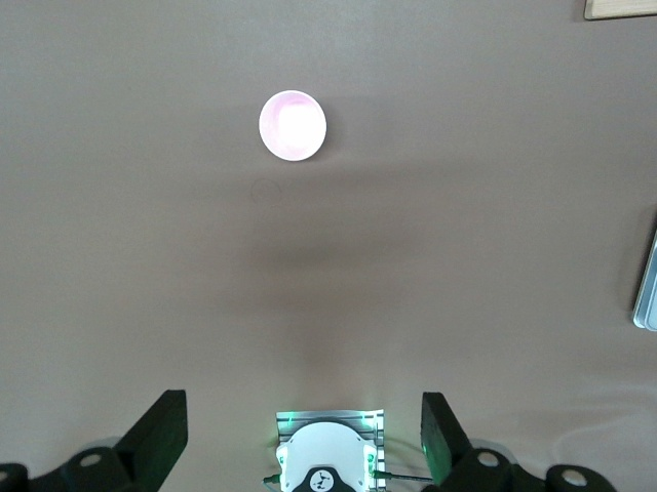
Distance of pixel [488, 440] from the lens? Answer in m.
roughly 0.746 metres

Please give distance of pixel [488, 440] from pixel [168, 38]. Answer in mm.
roughly 836 millimetres

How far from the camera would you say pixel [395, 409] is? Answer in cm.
roughly 71.9 centimetres

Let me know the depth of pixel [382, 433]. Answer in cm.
roughly 74.2 centimetres

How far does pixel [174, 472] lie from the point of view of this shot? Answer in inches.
roughly 31.0 inches

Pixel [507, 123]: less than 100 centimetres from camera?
yes

